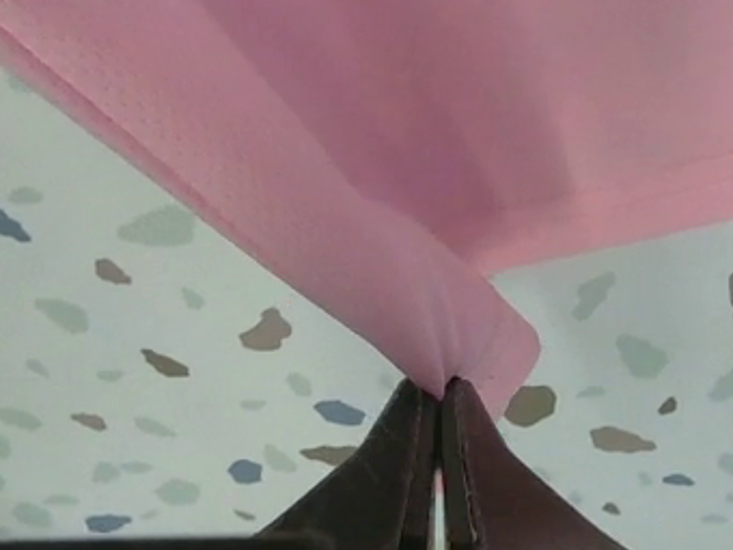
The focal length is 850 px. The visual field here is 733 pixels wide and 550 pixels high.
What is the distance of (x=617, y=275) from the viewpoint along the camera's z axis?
0.680 feet

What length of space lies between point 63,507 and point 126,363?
0.102 m

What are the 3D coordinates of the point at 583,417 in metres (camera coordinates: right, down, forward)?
(0.066, 0.043, 0.252)

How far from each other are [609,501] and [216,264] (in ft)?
0.524

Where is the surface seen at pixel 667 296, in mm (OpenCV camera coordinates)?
(77, 5, 211)

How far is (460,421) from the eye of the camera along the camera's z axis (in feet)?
0.381

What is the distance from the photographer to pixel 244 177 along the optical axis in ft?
0.487

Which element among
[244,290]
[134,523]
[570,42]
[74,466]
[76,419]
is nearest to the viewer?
[570,42]

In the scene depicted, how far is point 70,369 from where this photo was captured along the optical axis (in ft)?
0.855

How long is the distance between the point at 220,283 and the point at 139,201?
0.102ft

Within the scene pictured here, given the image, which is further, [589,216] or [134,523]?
[134,523]

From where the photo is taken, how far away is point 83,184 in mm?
206

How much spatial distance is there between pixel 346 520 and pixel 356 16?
0.110m

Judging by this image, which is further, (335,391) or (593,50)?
(335,391)

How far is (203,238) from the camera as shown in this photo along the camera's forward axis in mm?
214

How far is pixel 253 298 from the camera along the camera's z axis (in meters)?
0.229

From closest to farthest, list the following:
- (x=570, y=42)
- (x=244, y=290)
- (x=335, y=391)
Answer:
(x=570, y=42) < (x=244, y=290) < (x=335, y=391)

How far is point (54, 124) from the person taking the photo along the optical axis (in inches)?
7.62

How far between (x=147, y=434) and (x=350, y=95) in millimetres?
153

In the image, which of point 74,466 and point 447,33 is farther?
point 74,466

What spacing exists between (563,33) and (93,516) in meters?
0.256

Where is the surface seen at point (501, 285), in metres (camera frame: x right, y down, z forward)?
(0.035, 0.003, 0.215)

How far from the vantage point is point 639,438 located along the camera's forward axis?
256 mm
